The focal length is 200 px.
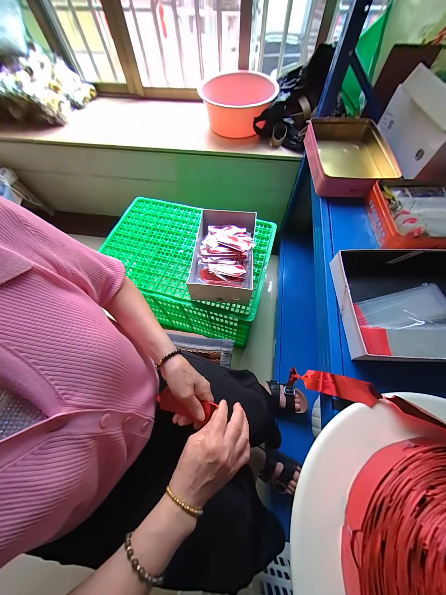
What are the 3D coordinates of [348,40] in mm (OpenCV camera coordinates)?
(327, -669, 532)

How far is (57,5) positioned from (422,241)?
2.198m

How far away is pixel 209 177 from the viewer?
113.2 cm

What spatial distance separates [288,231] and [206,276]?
0.781 meters

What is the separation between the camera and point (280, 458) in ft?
2.255

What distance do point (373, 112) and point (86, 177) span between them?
150.3 centimetres

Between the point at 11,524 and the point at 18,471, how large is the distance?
0.116ft

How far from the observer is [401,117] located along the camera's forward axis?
585 mm

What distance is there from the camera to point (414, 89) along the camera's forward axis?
1.686 ft

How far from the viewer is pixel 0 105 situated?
3.566 ft

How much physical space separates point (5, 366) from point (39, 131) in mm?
1643

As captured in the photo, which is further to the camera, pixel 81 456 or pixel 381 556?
pixel 381 556

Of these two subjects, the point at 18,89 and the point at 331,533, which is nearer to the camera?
the point at 331,533

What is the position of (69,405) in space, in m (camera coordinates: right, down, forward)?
(-0.144, 0.102, 0.192)

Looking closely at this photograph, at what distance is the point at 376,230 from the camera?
0.504 m

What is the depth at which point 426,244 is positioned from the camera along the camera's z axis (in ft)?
1.420

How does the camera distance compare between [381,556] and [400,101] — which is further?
[400,101]

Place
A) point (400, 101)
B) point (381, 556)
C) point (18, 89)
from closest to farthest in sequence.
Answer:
point (381, 556) → point (400, 101) → point (18, 89)

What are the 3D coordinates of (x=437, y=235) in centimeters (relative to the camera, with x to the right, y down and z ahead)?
(45.2, -13.0, 43.1)

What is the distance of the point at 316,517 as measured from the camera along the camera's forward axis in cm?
26.9

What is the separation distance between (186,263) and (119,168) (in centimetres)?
84.5

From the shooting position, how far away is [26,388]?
169 millimetres

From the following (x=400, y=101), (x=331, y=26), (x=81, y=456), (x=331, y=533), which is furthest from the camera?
(x=331, y=26)
